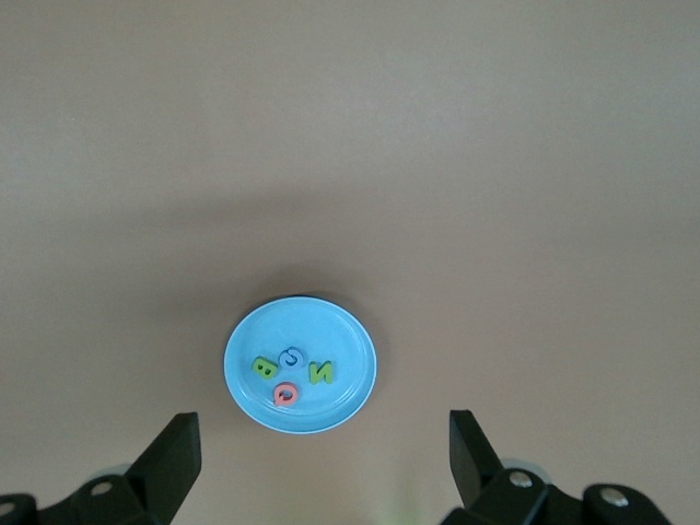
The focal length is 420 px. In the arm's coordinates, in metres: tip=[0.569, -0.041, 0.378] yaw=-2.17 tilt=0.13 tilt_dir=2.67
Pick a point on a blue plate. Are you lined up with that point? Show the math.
Blue plate: pixel (300, 358)
Where the gripper would land: (335, 238)
Error right in the picture ≈ -0.050 m
Error up in the picture ≈ -0.160 m
Picture right, in the arm's axes = (cos(yaw), sin(yaw)) = (cos(-2.17), sin(-2.17)) = (-0.564, -0.826)
Picture up, in the arm's axes = (-sin(yaw), cos(yaw)) = (0.826, -0.564)
Move = error right × picture right + error up × picture up = -0.050 × (-0.564, -0.826) + (-0.160) × (0.826, -0.564) = (-0.104, 0.132) m
Goal = tip + move = (0.569, -0.041) + (-0.104, 0.132) = (0.465, 0.091) m
Distance to move = √((-0.104)² + 0.132²) = 0.168 m
Lined up (within 0.02 m)? 0.168 ≥ 0.02, so no
